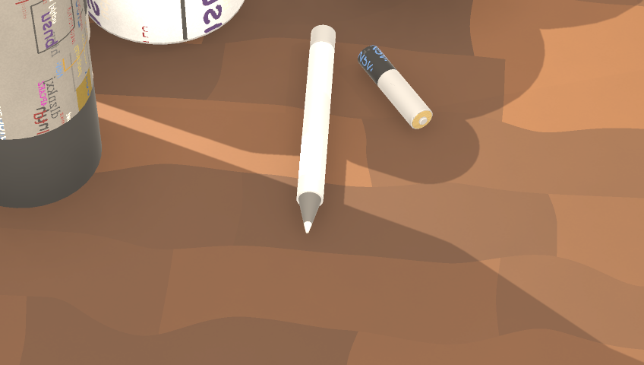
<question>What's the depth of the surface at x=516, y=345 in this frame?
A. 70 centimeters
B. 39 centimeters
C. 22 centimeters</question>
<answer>A</answer>
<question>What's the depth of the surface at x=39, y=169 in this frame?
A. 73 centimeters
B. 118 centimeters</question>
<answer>A</answer>
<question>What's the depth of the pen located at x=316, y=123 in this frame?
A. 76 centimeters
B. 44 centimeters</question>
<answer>A</answer>
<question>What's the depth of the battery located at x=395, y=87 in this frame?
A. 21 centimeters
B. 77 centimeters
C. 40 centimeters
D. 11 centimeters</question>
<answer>B</answer>
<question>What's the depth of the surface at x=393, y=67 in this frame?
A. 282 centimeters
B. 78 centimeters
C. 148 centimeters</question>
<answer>B</answer>
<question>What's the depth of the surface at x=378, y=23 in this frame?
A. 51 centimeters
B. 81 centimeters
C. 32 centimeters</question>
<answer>B</answer>
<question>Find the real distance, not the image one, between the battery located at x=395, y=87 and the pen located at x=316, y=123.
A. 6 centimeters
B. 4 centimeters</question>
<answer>B</answer>
